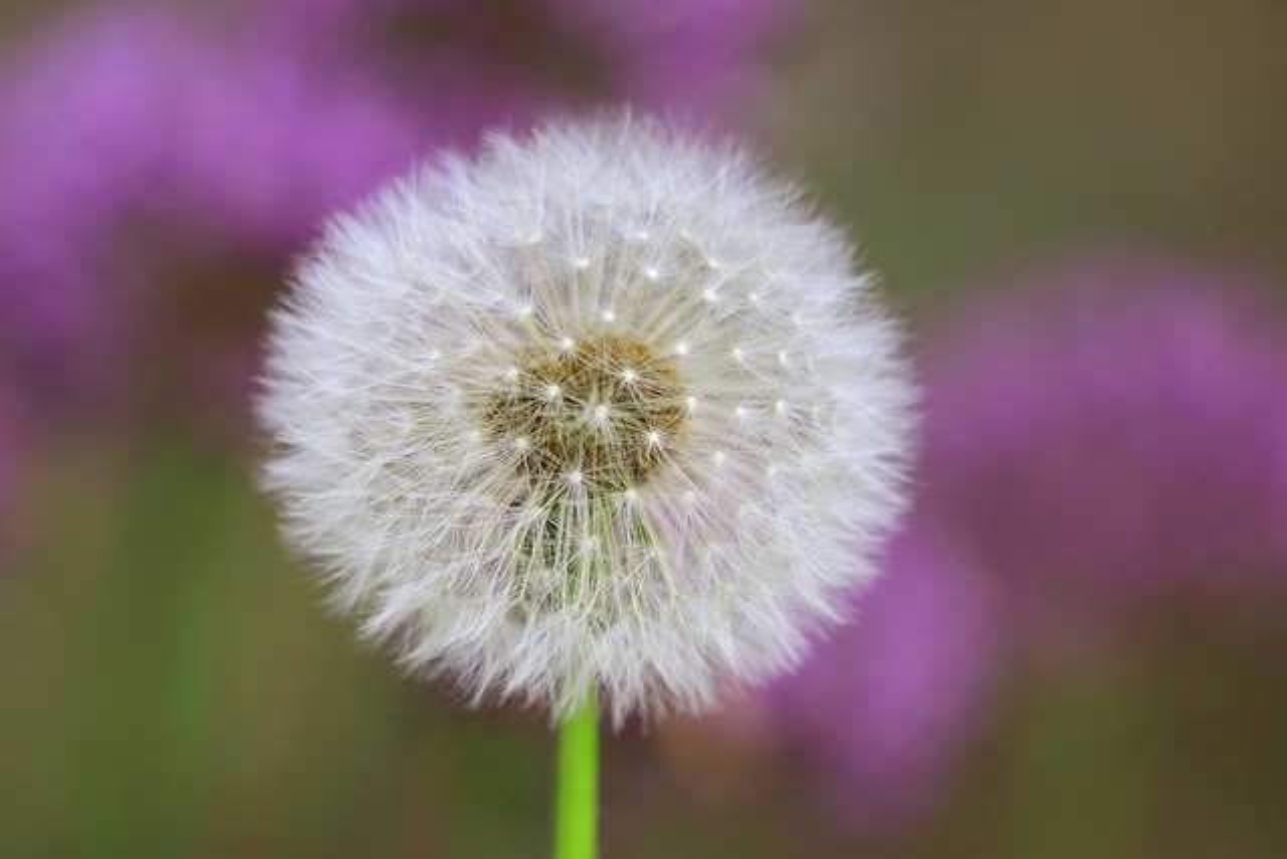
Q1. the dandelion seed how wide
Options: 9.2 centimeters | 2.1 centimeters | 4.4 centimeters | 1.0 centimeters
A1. 4.4 centimeters

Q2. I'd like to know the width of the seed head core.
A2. 1.3 centimeters

